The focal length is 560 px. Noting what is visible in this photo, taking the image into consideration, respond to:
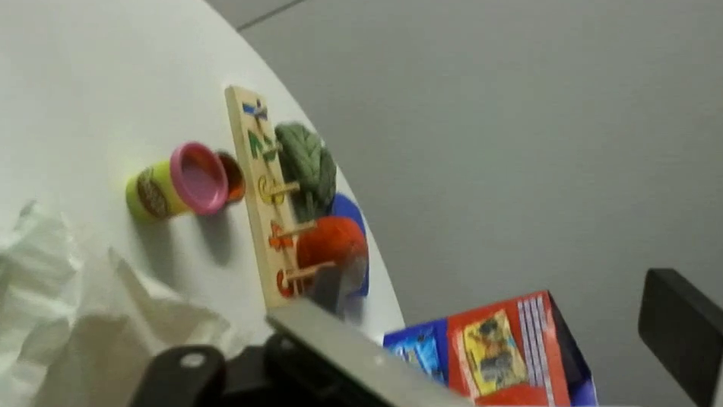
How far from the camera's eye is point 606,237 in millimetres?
904

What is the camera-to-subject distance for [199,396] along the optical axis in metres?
0.09

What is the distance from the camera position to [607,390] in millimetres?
949

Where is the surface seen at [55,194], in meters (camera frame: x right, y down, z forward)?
(-0.187, -0.006, 0.353)

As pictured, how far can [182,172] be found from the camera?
406 mm

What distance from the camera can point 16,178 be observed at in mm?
334

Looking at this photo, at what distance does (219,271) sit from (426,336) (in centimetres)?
25.6

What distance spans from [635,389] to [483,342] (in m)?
0.52

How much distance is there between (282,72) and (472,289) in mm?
519

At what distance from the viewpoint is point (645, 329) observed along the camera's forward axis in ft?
0.51

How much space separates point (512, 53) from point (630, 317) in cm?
48.2

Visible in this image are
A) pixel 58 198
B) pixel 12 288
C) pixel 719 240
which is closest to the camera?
pixel 12 288

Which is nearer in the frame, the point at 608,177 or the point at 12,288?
the point at 12,288

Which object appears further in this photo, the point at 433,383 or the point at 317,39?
the point at 317,39

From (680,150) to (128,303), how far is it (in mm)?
846

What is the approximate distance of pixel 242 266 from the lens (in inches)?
19.85

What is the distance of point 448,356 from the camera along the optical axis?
0.59 m

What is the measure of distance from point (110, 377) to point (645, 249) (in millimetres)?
850

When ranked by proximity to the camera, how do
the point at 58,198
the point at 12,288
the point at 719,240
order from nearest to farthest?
the point at 12,288
the point at 58,198
the point at 719,240

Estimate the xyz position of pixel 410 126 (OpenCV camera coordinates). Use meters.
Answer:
(0.085, -0.134, 0.967)

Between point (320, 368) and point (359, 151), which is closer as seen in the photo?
point (320, 368)

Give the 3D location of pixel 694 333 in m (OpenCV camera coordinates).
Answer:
(0.081, 0.032, 0.132)

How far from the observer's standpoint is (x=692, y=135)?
2.747 feet
